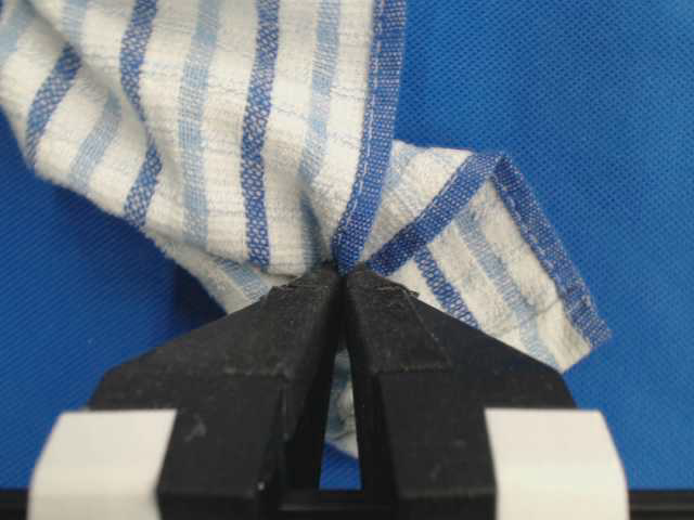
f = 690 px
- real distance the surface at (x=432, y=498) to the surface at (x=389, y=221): 0.090 m
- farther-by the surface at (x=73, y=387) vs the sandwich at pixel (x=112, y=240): Not visible
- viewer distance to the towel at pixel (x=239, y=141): 0.138 m
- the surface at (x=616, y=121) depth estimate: 0.163 m
